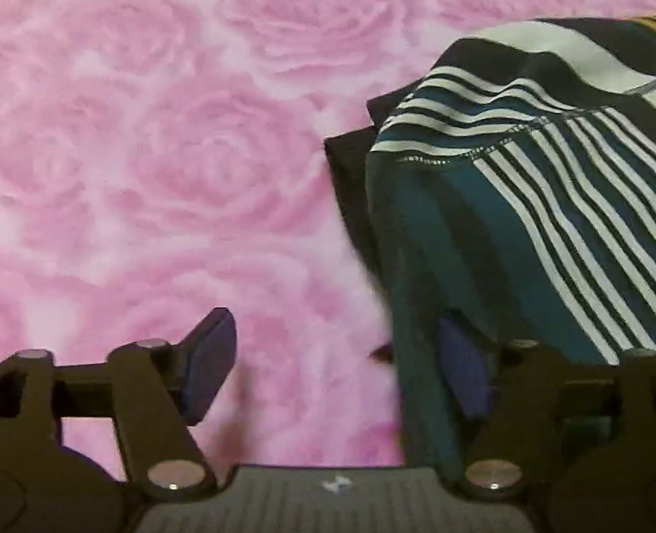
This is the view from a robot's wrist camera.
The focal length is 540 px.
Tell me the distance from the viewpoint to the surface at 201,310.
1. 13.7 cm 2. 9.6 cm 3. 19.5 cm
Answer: 3.
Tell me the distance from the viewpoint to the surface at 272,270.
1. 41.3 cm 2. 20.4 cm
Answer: 2.
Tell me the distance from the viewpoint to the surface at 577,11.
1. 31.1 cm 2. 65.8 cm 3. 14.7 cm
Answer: 1.
